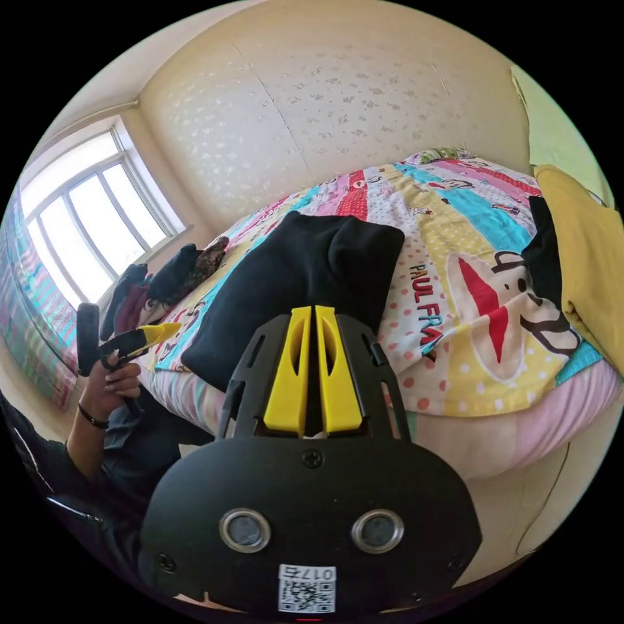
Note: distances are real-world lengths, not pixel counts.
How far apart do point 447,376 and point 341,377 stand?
0.084 metres

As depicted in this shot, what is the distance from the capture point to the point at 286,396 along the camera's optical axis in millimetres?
67

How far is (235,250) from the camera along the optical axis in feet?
2.061

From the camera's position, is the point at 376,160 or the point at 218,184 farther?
the point at 218,184

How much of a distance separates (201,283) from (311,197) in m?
0.722

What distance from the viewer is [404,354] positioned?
4.78 inches

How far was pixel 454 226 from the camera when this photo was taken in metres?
0.221

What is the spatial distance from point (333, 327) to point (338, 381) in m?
0.035

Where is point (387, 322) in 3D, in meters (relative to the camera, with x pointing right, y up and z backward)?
(0.067, -0.005, -0.152)

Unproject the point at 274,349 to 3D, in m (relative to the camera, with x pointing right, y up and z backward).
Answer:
(-0.017, -0.016, -0.086)

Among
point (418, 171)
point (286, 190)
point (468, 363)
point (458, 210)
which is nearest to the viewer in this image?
point (468, 363)

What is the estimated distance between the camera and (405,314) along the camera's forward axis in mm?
149

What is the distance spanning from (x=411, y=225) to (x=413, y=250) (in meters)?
0.094

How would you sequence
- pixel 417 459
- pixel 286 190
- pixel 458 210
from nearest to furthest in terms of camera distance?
pixel 417 459 → pixel 458 210 → pixel 286 190

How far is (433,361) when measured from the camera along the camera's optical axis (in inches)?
4.25

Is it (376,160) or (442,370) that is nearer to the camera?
(442,370)

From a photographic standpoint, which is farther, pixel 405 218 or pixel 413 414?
pixel 405 218

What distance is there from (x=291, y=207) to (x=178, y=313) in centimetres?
73.1

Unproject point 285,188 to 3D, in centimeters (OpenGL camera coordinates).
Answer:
(-20.3, 101.8, -123.0)

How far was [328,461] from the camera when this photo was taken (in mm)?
43

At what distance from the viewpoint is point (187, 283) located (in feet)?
1.778

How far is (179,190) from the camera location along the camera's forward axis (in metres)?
1.262

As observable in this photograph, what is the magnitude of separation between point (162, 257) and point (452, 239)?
182.4 cm
